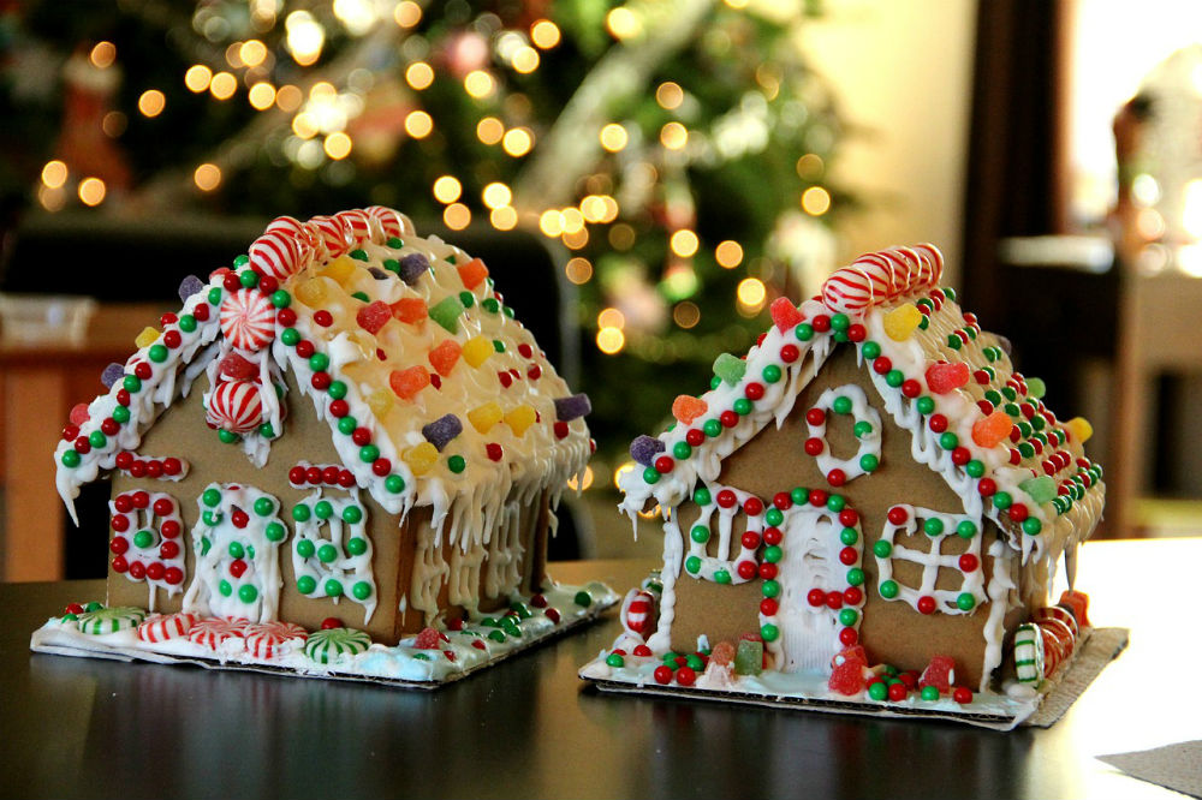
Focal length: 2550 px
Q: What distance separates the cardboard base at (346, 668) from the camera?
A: 91.2 centimeters
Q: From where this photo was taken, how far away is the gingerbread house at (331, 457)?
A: 93.2 centimeters
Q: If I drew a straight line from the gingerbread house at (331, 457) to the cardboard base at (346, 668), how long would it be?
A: 7.8 centimeters
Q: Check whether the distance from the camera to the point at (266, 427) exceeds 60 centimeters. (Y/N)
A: Y
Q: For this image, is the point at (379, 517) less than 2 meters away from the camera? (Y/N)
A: Y
